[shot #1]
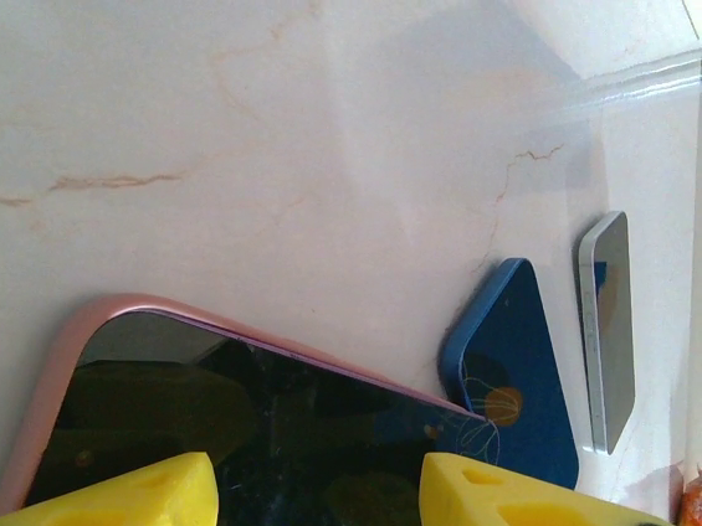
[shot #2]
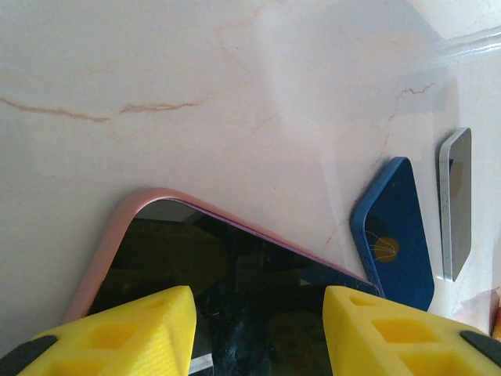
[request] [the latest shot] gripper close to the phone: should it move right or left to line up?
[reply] Right
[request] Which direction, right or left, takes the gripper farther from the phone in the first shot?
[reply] Left
